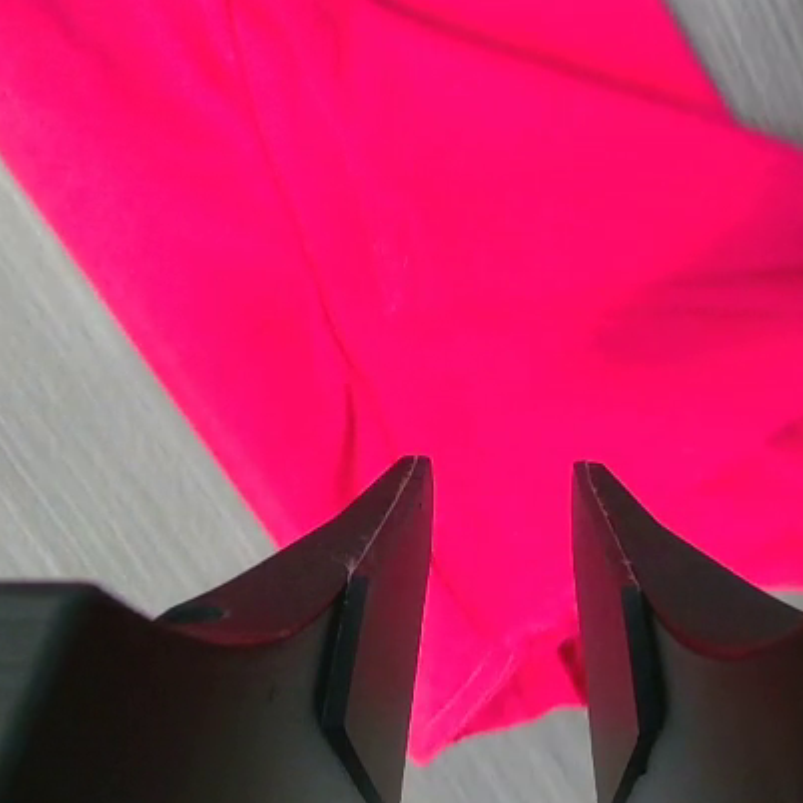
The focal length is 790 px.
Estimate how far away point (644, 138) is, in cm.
20.7
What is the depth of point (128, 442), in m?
0.279
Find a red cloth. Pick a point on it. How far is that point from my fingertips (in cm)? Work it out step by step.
Where the fingertips would meet: pixel (497, 477), depth ≈ 14.9 cm
Red cloth: pixel (404, 182), depth ≈ 21.9 cm
Ahead = object depth - fingertip depth = 21.9 - 14.9 = 7.0 cm
Right of the fingertips ≈ -2.7 cm
Down from the fingertips ≈ -7.4 cm
Distance = sqrt(ahead^2 + right^2 + down^2) = sqrt(7.0^2 + (-2.7)^2 + (-7.4)^2) = 10.5 cm
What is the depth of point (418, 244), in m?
0.223
